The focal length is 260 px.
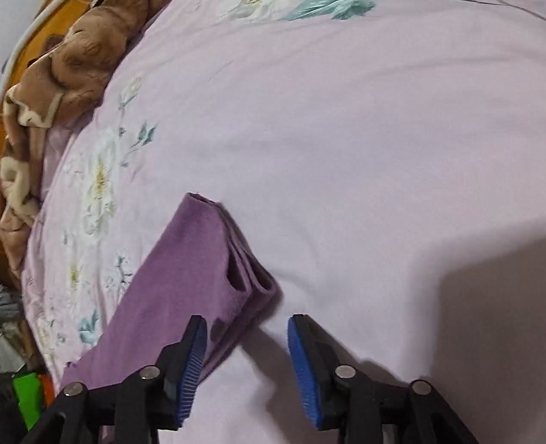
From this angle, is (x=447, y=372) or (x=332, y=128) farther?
(x=332, y=128)

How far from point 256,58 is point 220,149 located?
92 millimetres

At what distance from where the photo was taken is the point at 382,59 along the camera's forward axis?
0.459 feet

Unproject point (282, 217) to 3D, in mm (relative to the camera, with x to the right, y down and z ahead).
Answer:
(6, -3, 162)

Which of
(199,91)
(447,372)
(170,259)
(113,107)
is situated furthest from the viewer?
(113,107)

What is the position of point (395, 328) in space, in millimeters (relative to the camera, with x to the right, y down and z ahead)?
(62, 50, 112)

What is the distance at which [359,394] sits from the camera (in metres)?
0.06

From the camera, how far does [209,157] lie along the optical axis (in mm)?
211

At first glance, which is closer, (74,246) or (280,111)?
(280,111)

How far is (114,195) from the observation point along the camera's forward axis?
12.11 inches

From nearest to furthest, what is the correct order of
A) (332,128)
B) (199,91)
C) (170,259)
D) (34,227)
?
1. (332,128)
2. (170,259)
3. (199,91)
4. (34,227)

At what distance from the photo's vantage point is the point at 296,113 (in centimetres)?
17.0

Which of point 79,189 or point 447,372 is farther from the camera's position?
point 79,189

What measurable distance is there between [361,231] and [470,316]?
73 millimetres

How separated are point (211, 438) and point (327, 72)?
0.938 ft

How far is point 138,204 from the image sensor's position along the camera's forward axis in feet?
0.87

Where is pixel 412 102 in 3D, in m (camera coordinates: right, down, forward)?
(0.082, -0.072, 0.128)

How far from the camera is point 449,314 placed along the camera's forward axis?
0.329 feet

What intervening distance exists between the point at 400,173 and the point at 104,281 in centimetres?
36.2

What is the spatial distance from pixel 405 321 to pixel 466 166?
85mm

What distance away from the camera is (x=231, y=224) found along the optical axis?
0.18 metres

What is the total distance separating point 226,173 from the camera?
0.646 feet

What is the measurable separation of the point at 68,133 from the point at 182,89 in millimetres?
444
